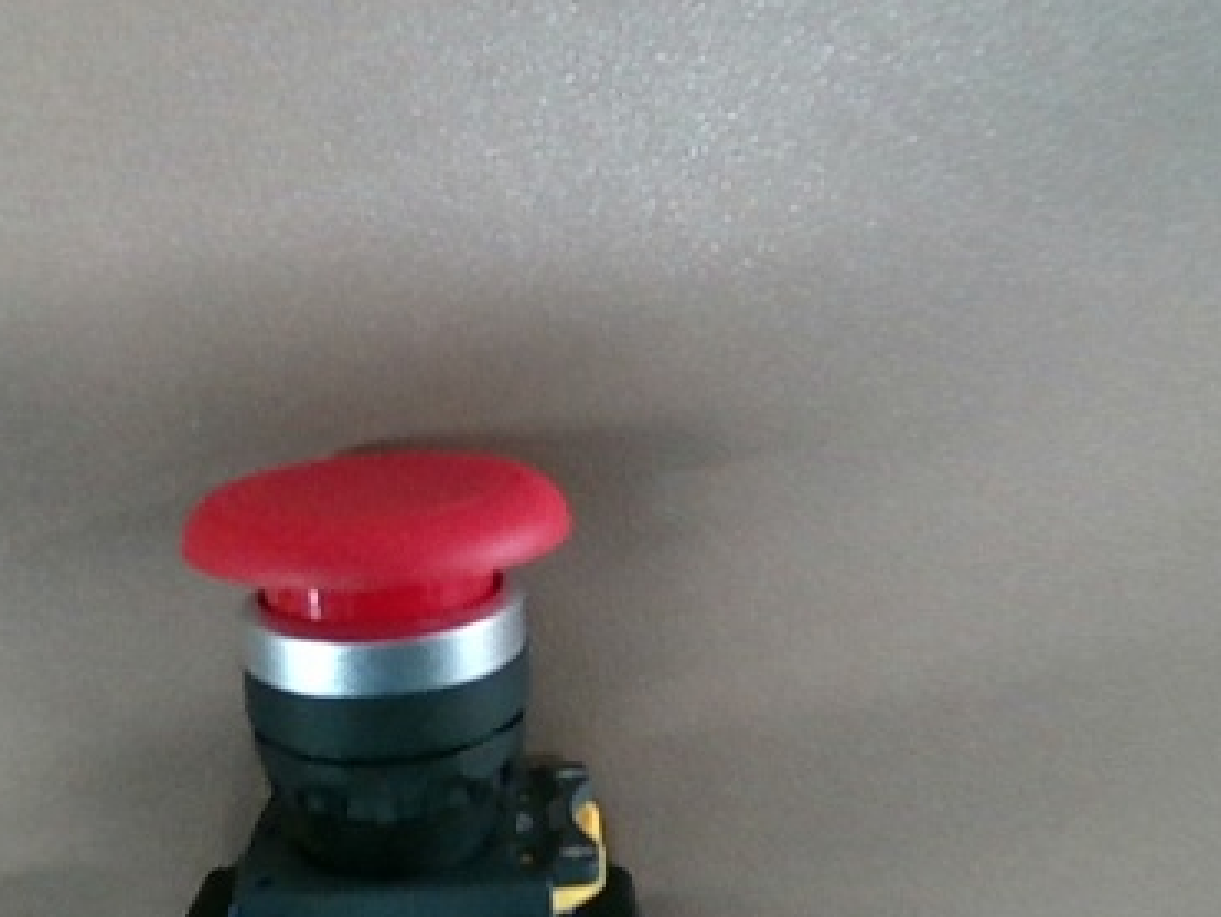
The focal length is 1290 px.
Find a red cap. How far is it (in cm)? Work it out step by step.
Pixel: (395, 544)
Opposite edges: (183, 542), (557, 542)
Apparent size = 557 - 183 = 374 px
True size: about 3.7 cm
Depth = focal length * true size / apparent size = 1290 * 3.7 / 374 = 12.8 cm
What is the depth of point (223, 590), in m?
0.151
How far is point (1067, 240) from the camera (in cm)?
14.5
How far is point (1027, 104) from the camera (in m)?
0.143
